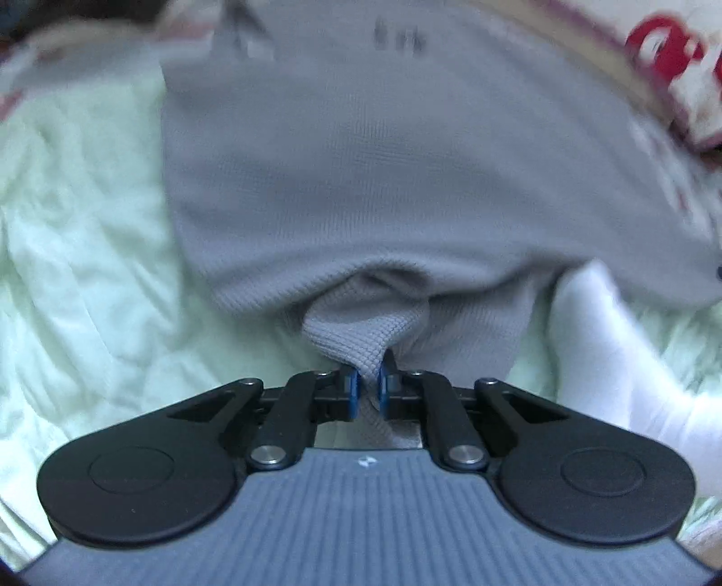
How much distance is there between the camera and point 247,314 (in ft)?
0.52

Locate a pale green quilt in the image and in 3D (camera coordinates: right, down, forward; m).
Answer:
(77, 271), at (-0.164, -0.004, 0.140)

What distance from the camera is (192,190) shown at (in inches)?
7.09

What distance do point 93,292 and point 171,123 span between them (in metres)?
0.13

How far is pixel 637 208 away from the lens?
0.32 meters

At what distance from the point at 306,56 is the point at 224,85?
0.324ft

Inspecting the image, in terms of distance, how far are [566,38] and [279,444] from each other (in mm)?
807

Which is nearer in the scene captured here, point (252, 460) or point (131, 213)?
point (252, 460)

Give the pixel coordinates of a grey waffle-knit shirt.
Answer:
(384, 180)

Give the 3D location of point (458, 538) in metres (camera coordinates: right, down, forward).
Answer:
(0.015, 0.042, 0.041)

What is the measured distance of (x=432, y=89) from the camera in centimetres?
28.3

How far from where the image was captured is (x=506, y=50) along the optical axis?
0.39 m

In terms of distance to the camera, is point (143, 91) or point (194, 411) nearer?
point (194, 411)

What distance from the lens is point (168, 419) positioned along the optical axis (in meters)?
0.07

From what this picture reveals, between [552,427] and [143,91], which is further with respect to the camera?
[143,91]

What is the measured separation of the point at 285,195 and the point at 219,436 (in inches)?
5.87

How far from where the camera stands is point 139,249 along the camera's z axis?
0.16 metres

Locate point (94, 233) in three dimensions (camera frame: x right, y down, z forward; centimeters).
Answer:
(-16.3, -2.7, 15.3)

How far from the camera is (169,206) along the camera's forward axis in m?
0.17
